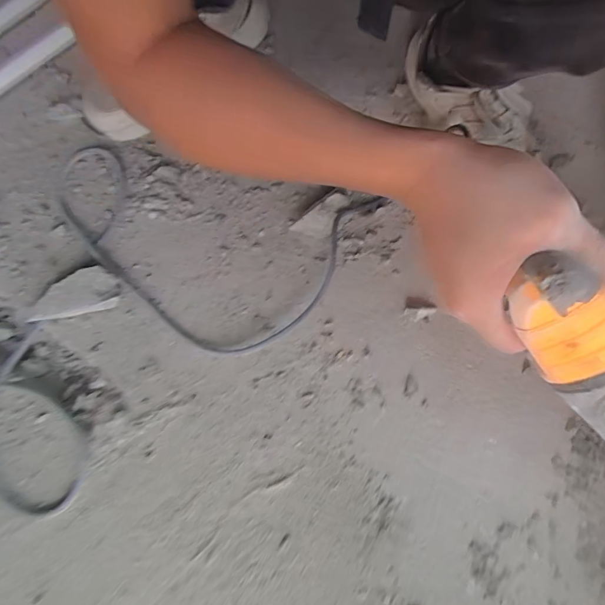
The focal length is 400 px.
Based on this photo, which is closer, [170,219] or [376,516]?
[376,516]

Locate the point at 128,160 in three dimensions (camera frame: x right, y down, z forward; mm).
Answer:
(-216, -175, 496)

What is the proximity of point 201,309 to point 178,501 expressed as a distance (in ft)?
0.629

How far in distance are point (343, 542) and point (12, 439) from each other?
346 mm

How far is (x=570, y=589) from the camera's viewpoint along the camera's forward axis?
36.3 cm

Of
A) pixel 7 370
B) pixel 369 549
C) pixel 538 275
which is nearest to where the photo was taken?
pixel 538 275

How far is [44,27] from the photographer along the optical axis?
60.0 cm

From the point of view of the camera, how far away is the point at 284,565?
36.8cm

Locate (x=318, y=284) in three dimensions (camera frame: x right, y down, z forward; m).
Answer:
(0.018, -0.020, 0.451)

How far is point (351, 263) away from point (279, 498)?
0.258m

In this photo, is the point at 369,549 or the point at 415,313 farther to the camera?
the point at 415,313

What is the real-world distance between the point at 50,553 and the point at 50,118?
50.4 centimetres

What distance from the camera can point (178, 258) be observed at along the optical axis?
462 mm

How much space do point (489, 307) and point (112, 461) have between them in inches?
14.83

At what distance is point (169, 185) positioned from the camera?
1.594 ft

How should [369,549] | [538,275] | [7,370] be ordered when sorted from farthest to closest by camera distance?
[7,370], [369,549], [538,275]

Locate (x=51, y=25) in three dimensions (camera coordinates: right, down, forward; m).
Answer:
(-0.382, -0.422, 0.611)

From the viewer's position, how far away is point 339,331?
1.439 ft

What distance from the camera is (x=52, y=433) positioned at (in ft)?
1.342

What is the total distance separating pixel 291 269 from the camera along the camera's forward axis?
1.513ft

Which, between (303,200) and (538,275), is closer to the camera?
(538,275)

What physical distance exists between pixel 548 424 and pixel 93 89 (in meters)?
0.646

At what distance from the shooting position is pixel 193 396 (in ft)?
1.359
